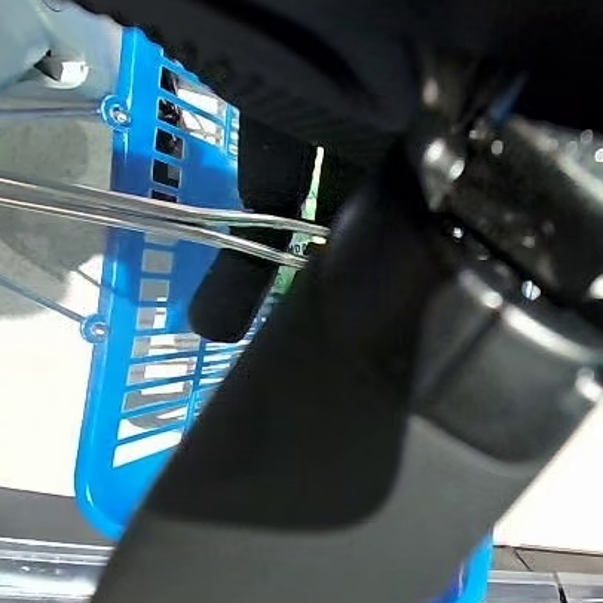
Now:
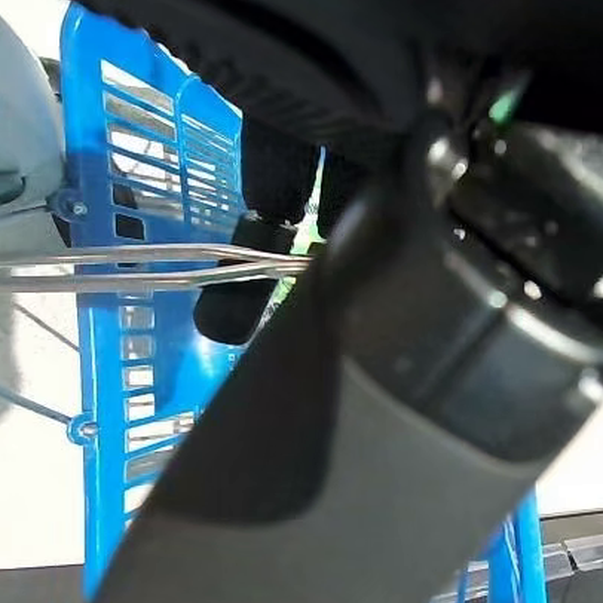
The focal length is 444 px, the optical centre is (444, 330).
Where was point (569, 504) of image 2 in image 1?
[568, 539]
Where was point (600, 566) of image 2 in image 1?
out of view
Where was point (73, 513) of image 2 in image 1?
hidden
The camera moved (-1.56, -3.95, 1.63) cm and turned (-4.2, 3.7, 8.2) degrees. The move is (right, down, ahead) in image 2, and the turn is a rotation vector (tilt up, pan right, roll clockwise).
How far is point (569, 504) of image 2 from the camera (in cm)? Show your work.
Match in image 1: (568, 539)
Lens distortion: small
With the camera's turn undone = (568, 539) rotated by (4.2, -3.7, -8.2) degrees = (559, 481)
Disparity in y = 481 - 504 = -23 px
Pixels from centre = 481 - 330 = 151 px
Depth = (focal length · move down - pixels from centre · move ahead) / disparity = (444 · (-3.95) - 151 · 1.63) / (-23) = (-1753.8 - 246.13) / (-23) = -1999.93 / (-23) = 87.0 cm
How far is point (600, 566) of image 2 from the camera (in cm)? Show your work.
Match in image 1: out of view, so can't triangulate
Estimated depth ≈ 72.3 cm
